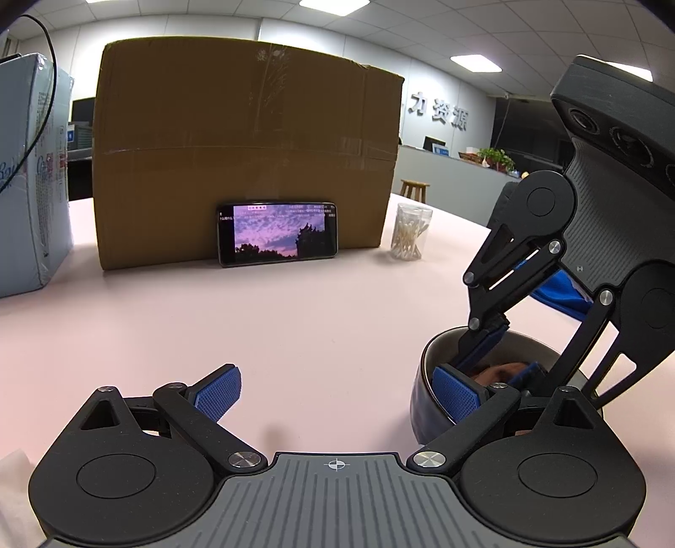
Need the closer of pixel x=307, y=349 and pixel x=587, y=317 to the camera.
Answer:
pixel x=587, y=317
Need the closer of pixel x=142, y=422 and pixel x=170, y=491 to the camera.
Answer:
pixel x=170, y=491
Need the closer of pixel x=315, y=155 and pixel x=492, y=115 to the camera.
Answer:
pixel x=315, y=155
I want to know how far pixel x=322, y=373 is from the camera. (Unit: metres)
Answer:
0.22
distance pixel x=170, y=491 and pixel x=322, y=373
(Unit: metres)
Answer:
0.17
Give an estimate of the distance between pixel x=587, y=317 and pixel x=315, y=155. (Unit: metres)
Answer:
0.37
